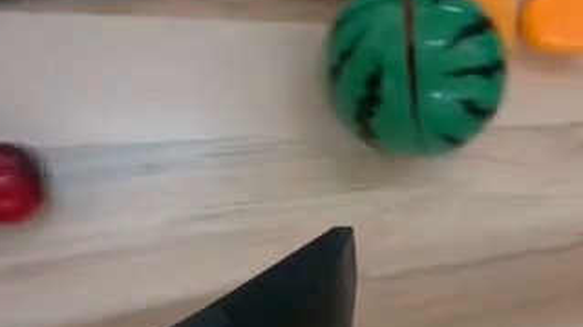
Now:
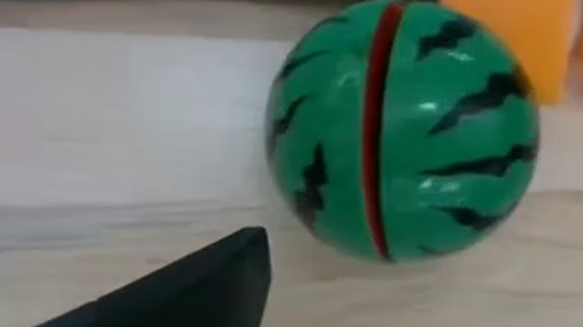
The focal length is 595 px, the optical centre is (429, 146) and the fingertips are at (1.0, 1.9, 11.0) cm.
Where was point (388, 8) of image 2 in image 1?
out of view
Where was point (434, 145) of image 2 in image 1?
[448, 57]
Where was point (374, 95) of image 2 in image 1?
[404, 32]
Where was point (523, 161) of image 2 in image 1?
[502, 74]
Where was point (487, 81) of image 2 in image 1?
[472, 23]
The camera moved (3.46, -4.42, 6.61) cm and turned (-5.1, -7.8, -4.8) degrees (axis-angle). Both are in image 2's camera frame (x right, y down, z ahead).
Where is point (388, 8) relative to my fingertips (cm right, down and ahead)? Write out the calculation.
Match in image 1: out of view, so can't triangulate
Estimated depth ≈ 13.4 cm
Right of the camera = (x - centre x) · depth / focal length = (388 - 429) · 13.4 / 595 = -0.9 cm
Down from the camera = (y - centre y) · depth / focal length = (8 - 146) · 13.4 / 595 = -3.1 cm
Offset = (right, down, depth) - fingertips = (-0.9, -3.1, 13.4) - (1.0, 1.9, 11.0) = (-1.9, -5.0, 2.4) cm
Is that point where the fingertips would close? no
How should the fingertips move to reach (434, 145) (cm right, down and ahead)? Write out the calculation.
Match in image 1: (448, 57)
Lens distortion: small
With the camera's turn undone = (448, 57) rotated by (5.1, 7.8, 4.8) degrees = (541, 6)
Shift in y = 6 - 145 = -139 px
Pixels from centre = 6 - 146 = -140 px
Depth = (focal length · move down - pixels from centre · move ahead) / shift = (595 · (-4.42) - (-140) · 6.61) / (-139) = (-2629.9 - (-925.4)) / (-139) = -1704.5 / (-139) = 12.3 cm
Right of the camera = (x - centre x) · depth / focal length = (434 - 429) · 12.3 / 595 = 0.1 cm
Down from the camera = (y - centre y) · depth / focal length = (145 - 146) · 12.3 / 595 = 0.0 cm
Offset = (right, down, depth) - fingertips = (0.1, 0.0, 12.3) - (1.0, 1.9, 11.0) = (-0.9, -1.9, 1.3) cm
Is that point where the fingertips would close? no
